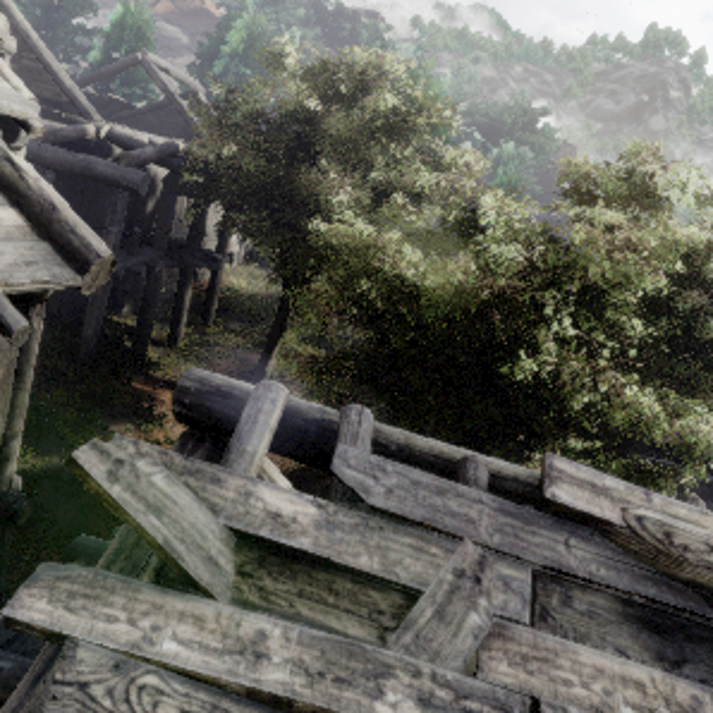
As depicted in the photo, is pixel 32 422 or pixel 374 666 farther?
pixel 32 422

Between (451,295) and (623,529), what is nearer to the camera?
(623,529)

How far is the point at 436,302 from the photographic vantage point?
9243 mm

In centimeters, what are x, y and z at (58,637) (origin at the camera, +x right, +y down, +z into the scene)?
(-141, 132, 369)

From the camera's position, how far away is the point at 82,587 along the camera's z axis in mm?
3869

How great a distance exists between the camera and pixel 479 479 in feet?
16.2

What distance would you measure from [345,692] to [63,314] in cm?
1973

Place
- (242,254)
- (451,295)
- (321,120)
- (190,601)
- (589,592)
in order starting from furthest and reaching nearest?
(242,254) → (321,120) → (451,295) → (589,592) → (190,601)

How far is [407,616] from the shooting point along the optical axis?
4071 mm

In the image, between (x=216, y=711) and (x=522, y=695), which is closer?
(x=216, y=711)

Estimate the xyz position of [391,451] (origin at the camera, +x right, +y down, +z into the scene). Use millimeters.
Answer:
(233, 626, 5227)

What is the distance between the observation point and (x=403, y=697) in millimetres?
3726

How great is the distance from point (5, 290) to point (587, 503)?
5.45 m

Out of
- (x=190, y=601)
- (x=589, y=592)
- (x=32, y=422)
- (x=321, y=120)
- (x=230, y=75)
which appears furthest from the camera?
(x=230, y=75)

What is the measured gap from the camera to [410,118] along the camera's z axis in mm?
18976

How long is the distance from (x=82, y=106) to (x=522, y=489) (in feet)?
64.7

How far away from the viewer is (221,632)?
12.5 ft

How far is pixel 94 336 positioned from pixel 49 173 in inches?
719

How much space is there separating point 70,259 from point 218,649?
5743 millimetres

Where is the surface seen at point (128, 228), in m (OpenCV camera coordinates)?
(-7.03, -3.99, 23.34)

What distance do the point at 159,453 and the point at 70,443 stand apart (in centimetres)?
1319

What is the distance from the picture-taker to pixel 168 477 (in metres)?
4.23

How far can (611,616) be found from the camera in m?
4.42
